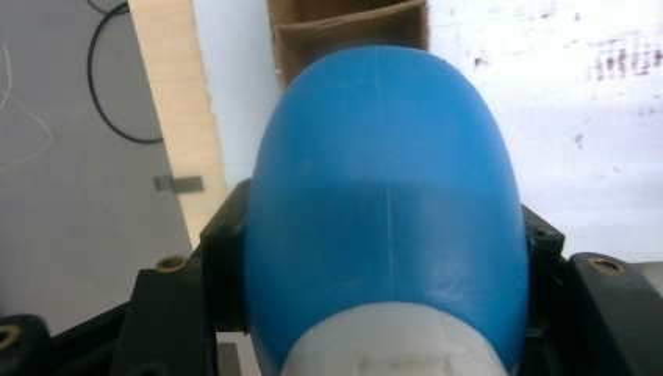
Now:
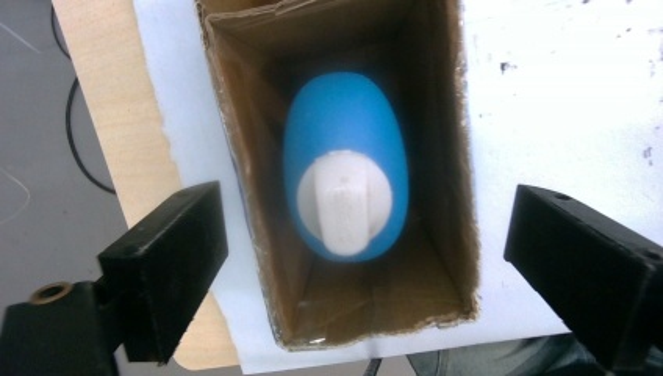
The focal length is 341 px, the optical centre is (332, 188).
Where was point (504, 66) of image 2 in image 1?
[478, 61]
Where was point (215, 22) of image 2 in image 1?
[280, 30]
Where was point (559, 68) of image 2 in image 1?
[519, 66]
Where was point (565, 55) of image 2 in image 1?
[525, 57]
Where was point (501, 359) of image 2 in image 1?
hidden
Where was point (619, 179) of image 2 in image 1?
[556, 156]
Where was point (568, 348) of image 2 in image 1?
hidden
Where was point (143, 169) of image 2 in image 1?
[186, 118]
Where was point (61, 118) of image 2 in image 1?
[82, 64]
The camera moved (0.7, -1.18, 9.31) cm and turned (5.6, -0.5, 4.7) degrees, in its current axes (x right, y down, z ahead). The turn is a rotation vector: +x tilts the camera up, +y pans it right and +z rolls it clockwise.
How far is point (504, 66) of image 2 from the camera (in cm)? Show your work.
In image 1: (478, 61)
Lens distortion: small
Without the rotation = (478, 61) rotated by (-5.6, 0.5, -4.7) degrees = (467, 86)
Shift in x = 467 − 504 = -37 px
Pixels from centre = 467 − 332 = 135 px
Depth = (focal length × move right − pixels from centre × move ahead) ÷ shift = (341 × 0.7 − 135 × 9.31) ÷ (-37) = (238.7 − 1256.85) ÷ (-37) = -1018.15 ÷ (-37) = 27.5 cm
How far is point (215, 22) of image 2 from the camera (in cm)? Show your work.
In image 1: (280, 30)
Lens distortion: small
Without the rotation = (280, 30) rotated by (-5.6, 0.5, -4.7) degrees = (274, 73)
Shift in x = 274 − 215 = 59 px
Pixels from centre = 274 − 332 = -58 px
Depth = (focal length × move right − pixels from centre × move ahead) ÷ shift = (341 × 0.7 − (-58) × 9.31) ÷ 59 = (238.7 − (-539.98)) ÷ 59 = 778.68 ÷ 59 = 13.2 cm
